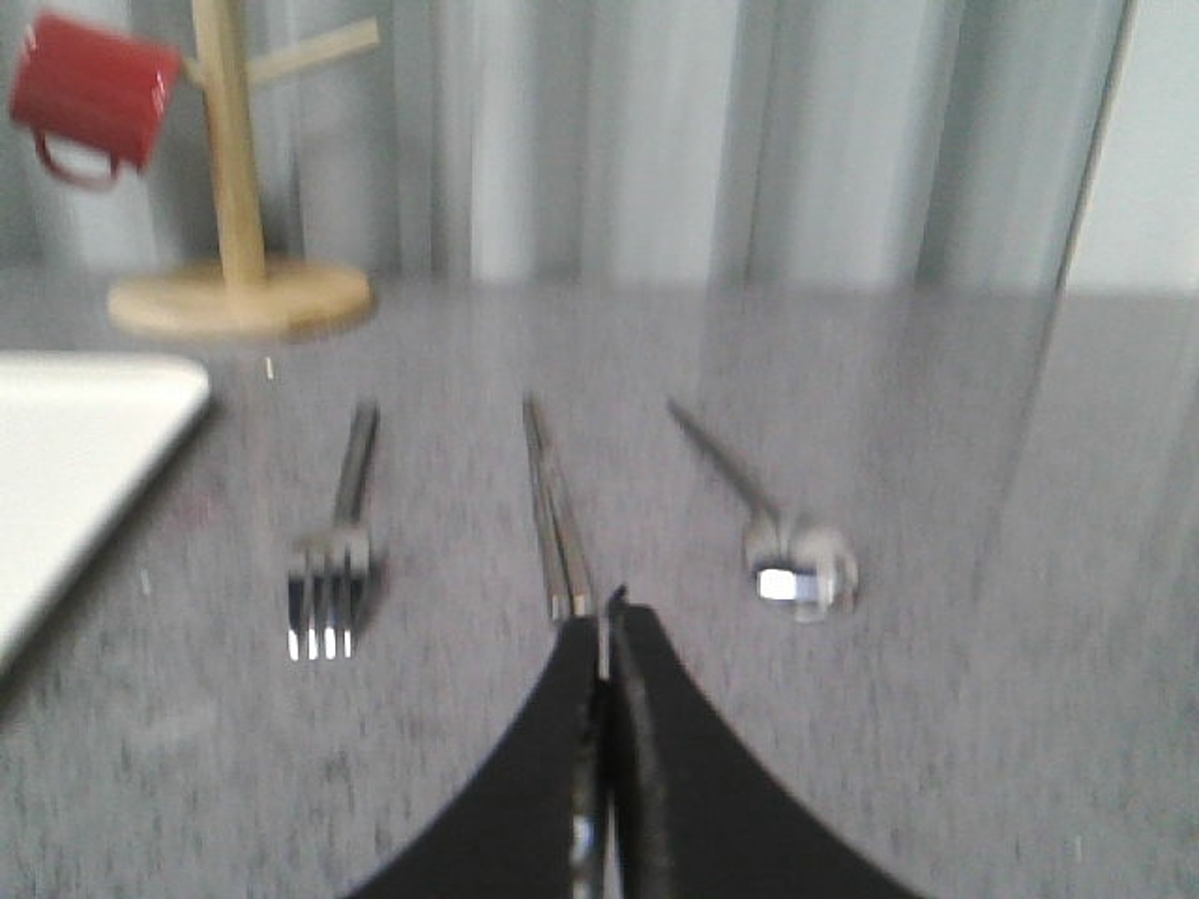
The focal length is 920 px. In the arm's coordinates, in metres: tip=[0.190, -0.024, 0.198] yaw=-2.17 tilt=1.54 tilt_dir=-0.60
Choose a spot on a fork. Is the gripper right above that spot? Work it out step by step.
Fork: pixel (330, 560)
Going straight down, the gripper lands: below the image
Error right in the image ~ -0.085 m
Error up in the image ~ 0.154 m
Image right, in the arm's axes = (cos(yaw), sin(yaw)) = (cos(-2.17), sin(-2.17)) = (-0.564, -0.826)
Image up, in the arm's axes = (-sin(yaw), cos(yaw)) = (0.826, -0.564)
Move = error right * image right + error up * image up = -0.085 * (-0.564, -0.826) + 0.154 * (0.826, -0.564) = (0.175, -0.017) m
New position = tip + move = (0.190, -0.024) + (0.175, -0.017) = (0.365, -0.041) m
Length of the move = sqrt(0.175**2 + (-0.017)**2) = 0.176 m
Lined up (within 0.02 m)? 0.176 >= 0.02, so no
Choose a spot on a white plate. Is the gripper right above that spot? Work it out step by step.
White plate: pixel (88, 422)
Going straight down, the gripper lands: below the image
Error right in the image ~ -0.219 m
Error up in the image ~ 0.271 m
Image right, in the arm's axes = (cos(yaw), sin(yaw)) = (cos(-2.17), sin(-2.17)) = (-0.564, -0.826)
Image up, in the arm's axes = (-sin(yaw), cos(yaw)) = (0.826, -0.564)
Move = error right * image right + error up * image up = -0.219 * (-0.564, -0.826) + 0.271 * (0.826, -0.564) = (0.347, 0.028) m
New position = tip + move = (0.190, -0.024) + (0.347, 0.028) = (0.537, 0.004) m
Length of the move = sqrt(0.347**2 + 0.028**2) = 0.348 m
Lined up (within 0.02 m)? 0.348 >= 0.02, so no
